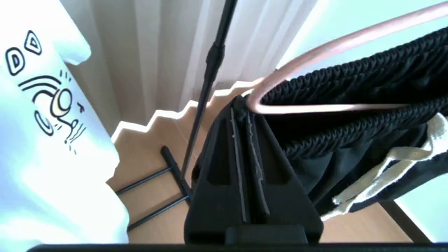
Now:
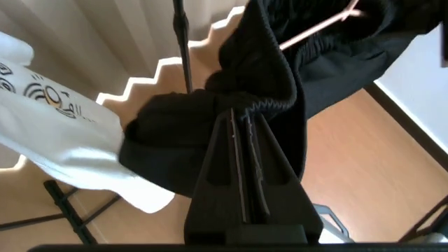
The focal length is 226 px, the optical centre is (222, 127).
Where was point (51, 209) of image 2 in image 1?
out of view
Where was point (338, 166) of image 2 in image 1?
out of view
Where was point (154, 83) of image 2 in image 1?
[144, 131]
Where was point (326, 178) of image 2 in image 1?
out of view
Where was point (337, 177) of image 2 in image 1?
out of view
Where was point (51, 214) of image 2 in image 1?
out of view
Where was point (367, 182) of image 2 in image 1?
out of view
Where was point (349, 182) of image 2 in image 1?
out of view
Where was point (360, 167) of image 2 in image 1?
out of view
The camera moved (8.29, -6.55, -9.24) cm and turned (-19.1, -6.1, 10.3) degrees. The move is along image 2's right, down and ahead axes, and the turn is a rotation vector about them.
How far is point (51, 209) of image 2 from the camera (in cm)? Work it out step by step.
In image 1: out of view, so can't triangulate
Depth ~ 111.9 cm
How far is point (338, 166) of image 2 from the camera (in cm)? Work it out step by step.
In image 1: out of view, so can't triangulate
Depth ~ 127.4 cm
